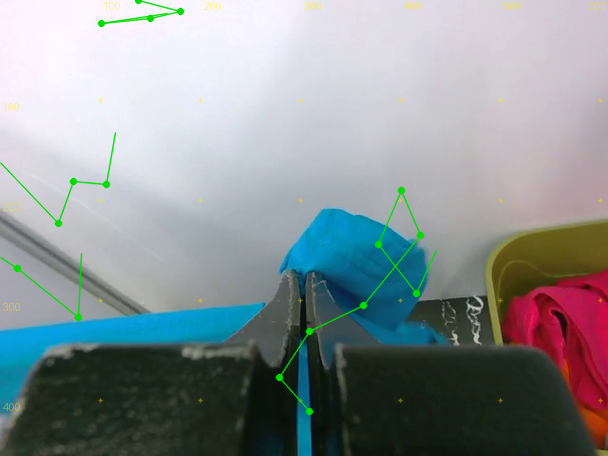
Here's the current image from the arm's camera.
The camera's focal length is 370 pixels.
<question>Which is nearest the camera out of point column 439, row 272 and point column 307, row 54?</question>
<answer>Point column 307, row 54</answer>
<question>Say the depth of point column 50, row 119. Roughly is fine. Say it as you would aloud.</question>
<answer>Four hundred eighty-one millimetres</answer>
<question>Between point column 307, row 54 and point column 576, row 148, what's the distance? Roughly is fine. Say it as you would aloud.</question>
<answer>Three hundred ten millimetres</answer>
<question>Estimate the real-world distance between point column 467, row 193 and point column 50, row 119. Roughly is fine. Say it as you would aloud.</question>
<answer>Five hundred fifty-two millimetres</answer>
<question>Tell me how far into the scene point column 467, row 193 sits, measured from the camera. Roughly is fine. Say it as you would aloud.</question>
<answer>Four hundred seventy-five millimetres</answer>
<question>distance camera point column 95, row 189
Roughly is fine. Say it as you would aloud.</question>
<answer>Five hundred eighty-two millimetres</answer>
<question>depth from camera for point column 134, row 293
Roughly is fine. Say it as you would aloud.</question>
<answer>Eight hundred sixty-eight millimetres</answer>
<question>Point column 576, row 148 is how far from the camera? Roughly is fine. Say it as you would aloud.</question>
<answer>Four hundred three millimetres</answer>
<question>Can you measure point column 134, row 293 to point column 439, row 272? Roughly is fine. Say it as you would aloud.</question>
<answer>Six hundred seventy-seven millimetres</answer>
